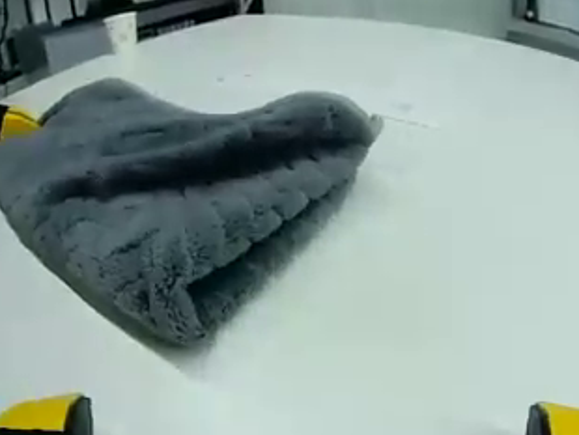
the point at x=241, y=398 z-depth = 13.7cm
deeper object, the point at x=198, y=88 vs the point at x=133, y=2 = the point at x=133, y=2
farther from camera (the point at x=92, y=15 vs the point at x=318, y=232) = the point at x=92, y=15
